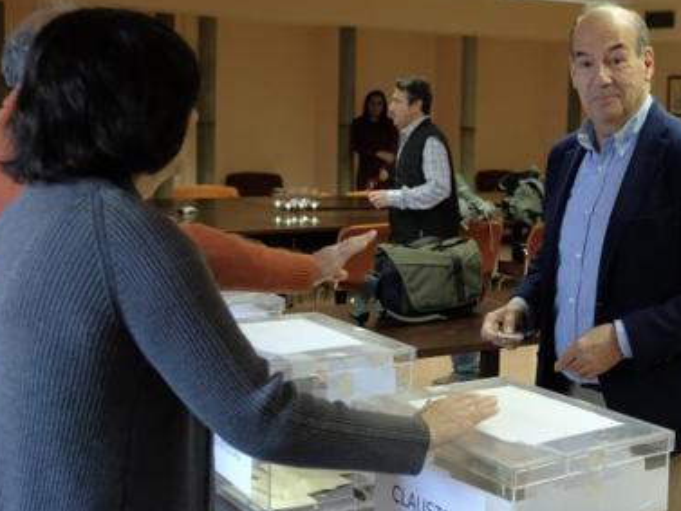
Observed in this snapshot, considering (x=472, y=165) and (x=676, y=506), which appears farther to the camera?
(x=472, y=165)

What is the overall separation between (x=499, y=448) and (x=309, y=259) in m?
0.95

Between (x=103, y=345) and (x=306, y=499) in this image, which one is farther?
(x=306, y=499)

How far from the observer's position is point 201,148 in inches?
410

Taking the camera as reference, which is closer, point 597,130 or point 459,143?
point 597,130

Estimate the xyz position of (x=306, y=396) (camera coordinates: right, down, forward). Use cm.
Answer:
(-4, 17, 136)

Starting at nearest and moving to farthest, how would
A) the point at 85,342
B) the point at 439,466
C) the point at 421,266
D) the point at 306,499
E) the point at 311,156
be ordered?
the point at 85,342, the point at 439,466, the point at 306,499, the point at 421,266, the point at 311,156

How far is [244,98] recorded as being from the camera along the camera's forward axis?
11.2m

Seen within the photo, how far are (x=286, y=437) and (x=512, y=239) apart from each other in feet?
26.1

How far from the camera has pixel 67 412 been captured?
4.20 feet

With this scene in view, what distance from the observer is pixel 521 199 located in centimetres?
824

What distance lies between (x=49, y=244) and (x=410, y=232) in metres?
4.54

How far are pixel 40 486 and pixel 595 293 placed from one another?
1.35m

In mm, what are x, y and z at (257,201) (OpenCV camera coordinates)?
(-584, -382, 8104)

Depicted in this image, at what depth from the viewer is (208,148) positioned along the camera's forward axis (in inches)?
410

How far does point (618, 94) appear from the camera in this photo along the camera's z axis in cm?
229

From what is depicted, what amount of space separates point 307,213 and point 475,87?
5112mm

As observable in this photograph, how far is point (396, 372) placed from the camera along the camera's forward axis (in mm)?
2077

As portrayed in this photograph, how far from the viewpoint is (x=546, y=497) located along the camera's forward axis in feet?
4.86

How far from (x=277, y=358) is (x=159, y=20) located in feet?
2.59

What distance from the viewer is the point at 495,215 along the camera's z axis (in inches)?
291

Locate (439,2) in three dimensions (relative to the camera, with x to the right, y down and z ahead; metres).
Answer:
(0.93, -2.38, 10.74)

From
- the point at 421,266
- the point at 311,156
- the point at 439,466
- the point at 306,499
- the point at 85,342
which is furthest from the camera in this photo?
the point at 311,156
